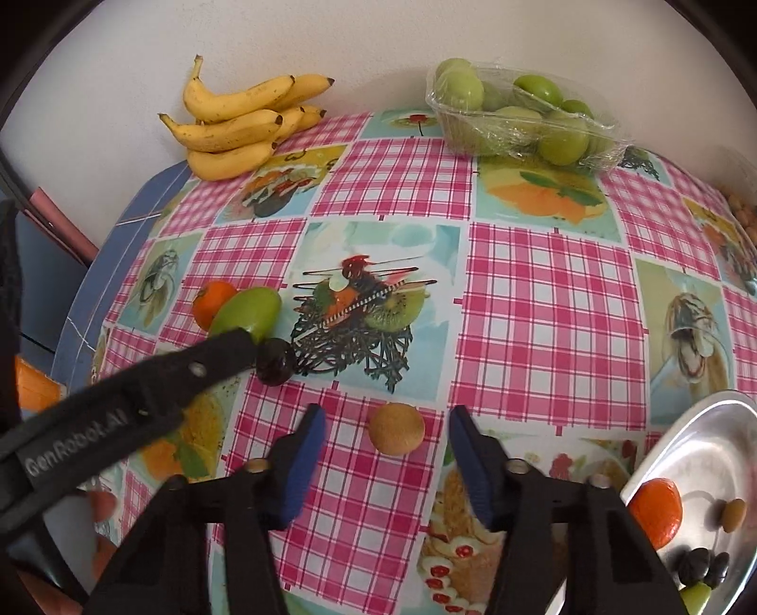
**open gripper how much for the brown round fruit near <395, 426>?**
0.026 m

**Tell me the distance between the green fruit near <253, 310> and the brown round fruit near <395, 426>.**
0.104 m

